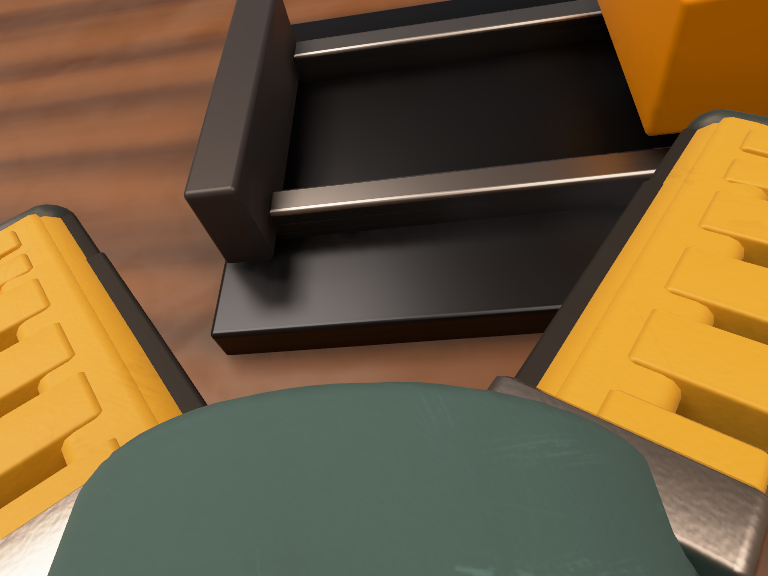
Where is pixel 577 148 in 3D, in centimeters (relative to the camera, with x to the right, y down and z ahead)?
(7.1, -5.1, 21.1)

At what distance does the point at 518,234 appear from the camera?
0.636 ft

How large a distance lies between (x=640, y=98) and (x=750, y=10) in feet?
0.128

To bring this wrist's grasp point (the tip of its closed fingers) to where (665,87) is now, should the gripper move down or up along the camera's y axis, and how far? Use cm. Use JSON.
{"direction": "up", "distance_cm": 4.3}

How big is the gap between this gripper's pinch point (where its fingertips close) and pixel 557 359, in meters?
0.058

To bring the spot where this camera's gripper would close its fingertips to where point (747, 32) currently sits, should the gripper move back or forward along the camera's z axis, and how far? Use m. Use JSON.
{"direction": "forward", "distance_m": 0.030}

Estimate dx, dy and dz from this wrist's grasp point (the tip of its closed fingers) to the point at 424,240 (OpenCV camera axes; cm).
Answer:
(1.6, -0.3, 8.1)

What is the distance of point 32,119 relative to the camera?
305 millimetres

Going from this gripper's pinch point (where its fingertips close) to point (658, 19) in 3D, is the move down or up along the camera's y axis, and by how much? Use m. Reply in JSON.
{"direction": "up", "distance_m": 0.061}

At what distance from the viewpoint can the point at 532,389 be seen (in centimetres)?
6.2

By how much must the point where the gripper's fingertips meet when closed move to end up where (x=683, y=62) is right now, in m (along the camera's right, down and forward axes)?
(0.083, -0.048, 0.037)

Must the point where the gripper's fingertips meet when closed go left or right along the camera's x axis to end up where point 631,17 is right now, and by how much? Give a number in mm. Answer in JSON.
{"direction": "right", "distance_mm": 80}

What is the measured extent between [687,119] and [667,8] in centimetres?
3.4

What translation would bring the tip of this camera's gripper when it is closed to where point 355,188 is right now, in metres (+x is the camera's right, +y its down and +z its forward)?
(-0.008, -0.021, 0.081)

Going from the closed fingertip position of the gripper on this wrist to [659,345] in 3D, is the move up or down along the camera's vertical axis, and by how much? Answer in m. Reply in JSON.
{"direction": "down", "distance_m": 0.020}

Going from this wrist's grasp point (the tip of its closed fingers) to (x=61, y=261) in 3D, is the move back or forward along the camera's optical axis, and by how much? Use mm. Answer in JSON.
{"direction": "back", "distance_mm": 22}

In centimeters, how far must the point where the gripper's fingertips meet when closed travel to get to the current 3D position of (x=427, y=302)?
7.1

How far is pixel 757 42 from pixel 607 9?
6.9cm

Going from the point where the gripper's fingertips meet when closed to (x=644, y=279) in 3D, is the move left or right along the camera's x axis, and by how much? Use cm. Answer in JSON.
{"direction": "right", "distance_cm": 3.5}

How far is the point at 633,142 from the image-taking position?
0.683 feet
